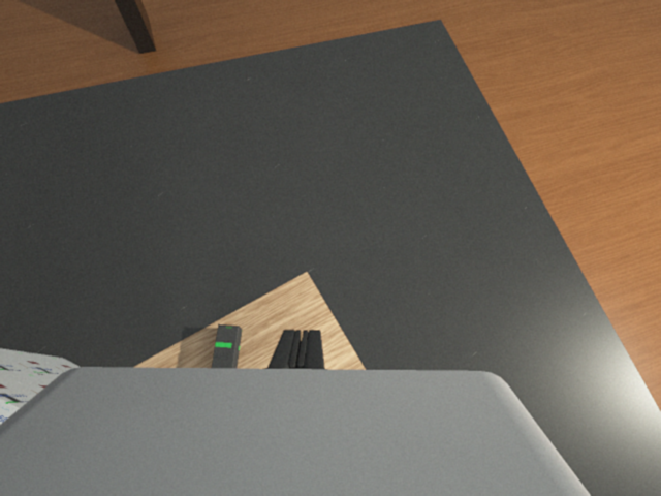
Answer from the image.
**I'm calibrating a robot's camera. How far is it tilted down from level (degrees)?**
Approximately 69°

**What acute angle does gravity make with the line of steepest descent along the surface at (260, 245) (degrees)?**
Approximately 90°

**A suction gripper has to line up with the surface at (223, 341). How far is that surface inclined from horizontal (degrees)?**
Approximately 0°

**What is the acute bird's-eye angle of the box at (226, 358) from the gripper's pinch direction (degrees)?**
Approximately 87°

